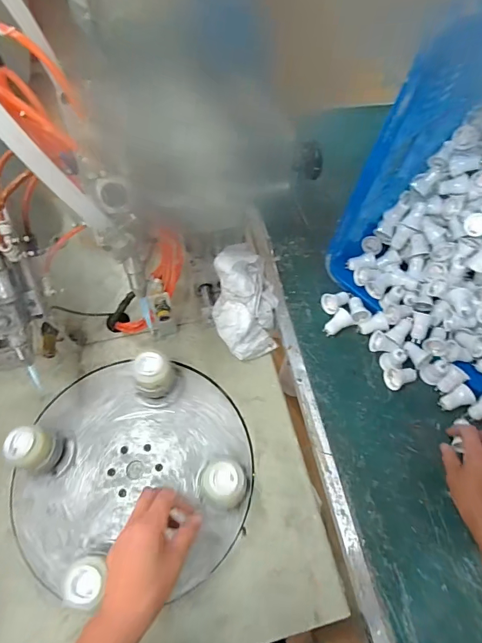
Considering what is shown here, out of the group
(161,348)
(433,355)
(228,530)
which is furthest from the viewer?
(161,348)

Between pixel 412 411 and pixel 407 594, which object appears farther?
pixel 412 411

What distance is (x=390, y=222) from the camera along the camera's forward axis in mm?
652

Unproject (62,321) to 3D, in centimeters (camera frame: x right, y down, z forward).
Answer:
(-31.6, 0.0, 69.1)

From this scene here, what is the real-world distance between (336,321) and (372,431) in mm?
175

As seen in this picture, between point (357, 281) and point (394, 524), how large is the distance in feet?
1.194

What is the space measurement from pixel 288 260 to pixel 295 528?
42.8 cm

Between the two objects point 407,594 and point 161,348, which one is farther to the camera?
point 161,348

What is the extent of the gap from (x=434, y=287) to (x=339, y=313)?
6.06 inches

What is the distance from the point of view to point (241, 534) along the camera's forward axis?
1.791 feet

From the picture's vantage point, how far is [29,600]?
50.3 centimetres

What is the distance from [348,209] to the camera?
0.559m

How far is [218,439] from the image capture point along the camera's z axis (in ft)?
1.986

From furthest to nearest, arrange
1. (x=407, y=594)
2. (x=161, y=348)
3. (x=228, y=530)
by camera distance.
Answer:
(x=161, y=348), (x=228, y=530), (x=407, y=594)

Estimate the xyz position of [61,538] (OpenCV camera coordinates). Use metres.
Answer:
(-0.248, 0.300, 0.540)

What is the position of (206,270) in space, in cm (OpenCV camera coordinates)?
(-5.9, -8.7, 67.5)

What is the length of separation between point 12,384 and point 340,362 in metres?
0.517

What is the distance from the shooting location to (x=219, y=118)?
70.3 cm

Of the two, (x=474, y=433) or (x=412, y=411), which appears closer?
(x=474, y=433)

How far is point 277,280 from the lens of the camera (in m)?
0.674

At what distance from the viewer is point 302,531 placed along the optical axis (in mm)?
551

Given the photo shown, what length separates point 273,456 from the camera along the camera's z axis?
0.595 metres

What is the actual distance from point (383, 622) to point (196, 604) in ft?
0.760
